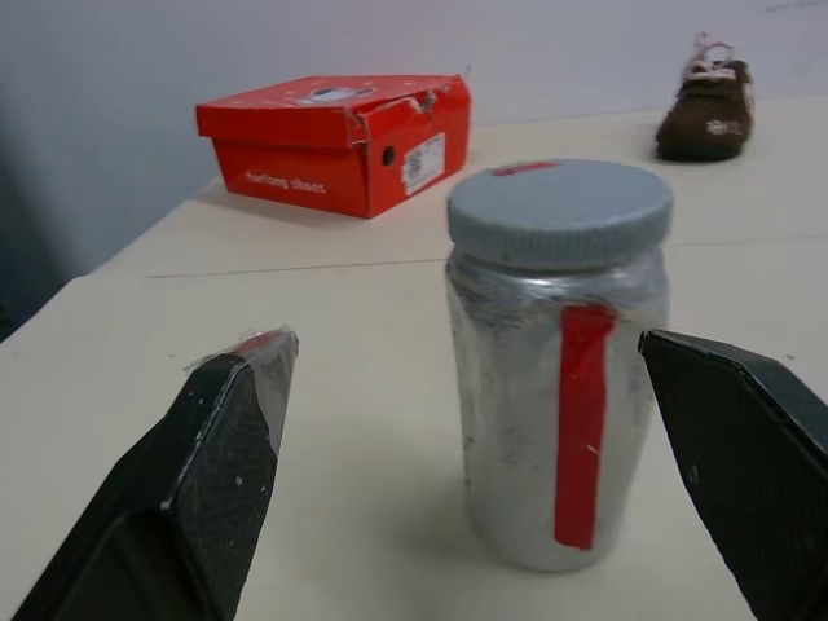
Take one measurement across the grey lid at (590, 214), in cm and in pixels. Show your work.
Physical size ~ 4.6 cm
Edge pixels: (448, 214), (669, 214)
Apparent size = 669 - 448 = 221 px
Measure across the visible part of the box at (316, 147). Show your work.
Physical size ~ 25.1 cm
Edge pixels: (215, 149), (466, 145)
Apparent size = sqrt((466 - 215)**2 + (149 - 145)**2) = 251 px
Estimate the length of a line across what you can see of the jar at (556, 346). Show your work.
Physical size ~ 11.3 cm
Edge pixels: (552, 570), (561, 161)
Apparent size = sqrt((561 - 552)**2 + (570 - 161)**2) = 409 px
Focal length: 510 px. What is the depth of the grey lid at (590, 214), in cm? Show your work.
Depth = focal length * physical size / apparent size = 510 * 4.6 / 221 = 10.6 cm
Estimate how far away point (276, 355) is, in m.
0.089
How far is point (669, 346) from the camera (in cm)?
8.8
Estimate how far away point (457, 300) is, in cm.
11.6
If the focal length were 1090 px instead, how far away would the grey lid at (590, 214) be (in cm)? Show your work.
Depth = focal length * physical size / apparent size = 1090 * 4.6 / 221 = 22.7 cm
